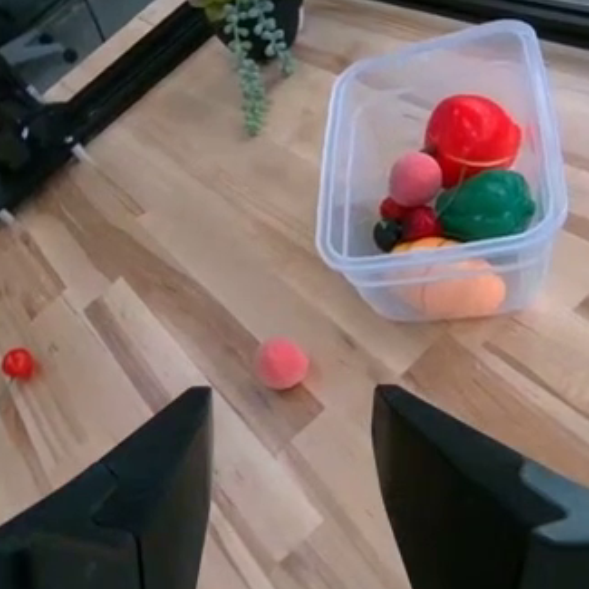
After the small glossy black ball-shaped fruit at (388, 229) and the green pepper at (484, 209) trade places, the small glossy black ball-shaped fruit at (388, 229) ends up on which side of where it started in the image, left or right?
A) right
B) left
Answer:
A)
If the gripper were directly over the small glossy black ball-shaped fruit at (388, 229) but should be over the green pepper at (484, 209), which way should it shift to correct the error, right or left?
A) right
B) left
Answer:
A)
